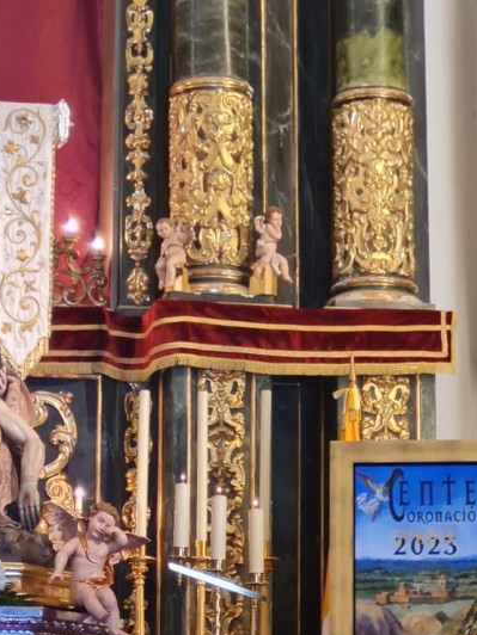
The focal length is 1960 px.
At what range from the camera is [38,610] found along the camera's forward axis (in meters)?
7.06

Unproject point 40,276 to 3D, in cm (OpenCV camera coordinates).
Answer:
(-94, -20, 928)

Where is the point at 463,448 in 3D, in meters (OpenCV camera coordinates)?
(0.68, 0.40, 5.98)

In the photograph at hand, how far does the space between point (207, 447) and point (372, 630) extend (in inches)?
133

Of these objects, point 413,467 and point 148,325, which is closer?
point 413,467

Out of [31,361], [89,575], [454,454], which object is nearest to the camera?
[454,454]

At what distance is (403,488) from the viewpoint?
19.6 ft

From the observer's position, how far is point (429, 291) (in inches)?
399

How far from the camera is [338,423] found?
9602 millimetres

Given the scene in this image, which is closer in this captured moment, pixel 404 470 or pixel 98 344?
pixel 404 470

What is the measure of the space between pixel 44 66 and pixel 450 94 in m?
2.20

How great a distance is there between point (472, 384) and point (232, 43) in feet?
6.99

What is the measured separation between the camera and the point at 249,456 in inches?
372

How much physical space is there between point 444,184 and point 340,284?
3.15 ft

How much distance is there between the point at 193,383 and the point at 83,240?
134cm

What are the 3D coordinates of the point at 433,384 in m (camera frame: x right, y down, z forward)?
(0.95, 0.33, 9.58)

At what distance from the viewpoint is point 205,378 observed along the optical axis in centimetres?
939

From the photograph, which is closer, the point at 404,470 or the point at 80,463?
the point at 404,470

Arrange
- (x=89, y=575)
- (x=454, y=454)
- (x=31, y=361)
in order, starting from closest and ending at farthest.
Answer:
1. (x=454, y=454)
2. (x=89, y=575)
3. (x=31, y=361)

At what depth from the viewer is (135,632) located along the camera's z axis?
896 centimetres

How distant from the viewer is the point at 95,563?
25.7 feet

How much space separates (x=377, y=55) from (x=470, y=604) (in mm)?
4683

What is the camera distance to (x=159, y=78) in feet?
33.8
